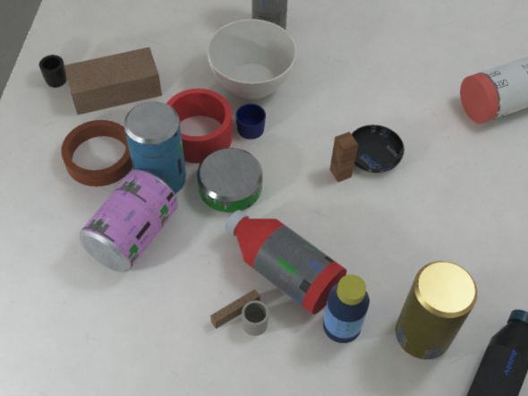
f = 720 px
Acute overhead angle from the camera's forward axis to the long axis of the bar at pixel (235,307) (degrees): 54
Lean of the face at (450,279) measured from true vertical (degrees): 90
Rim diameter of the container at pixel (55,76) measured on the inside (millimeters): 25
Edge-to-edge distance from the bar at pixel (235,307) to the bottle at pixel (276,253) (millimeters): 18
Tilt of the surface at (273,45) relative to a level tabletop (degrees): 66
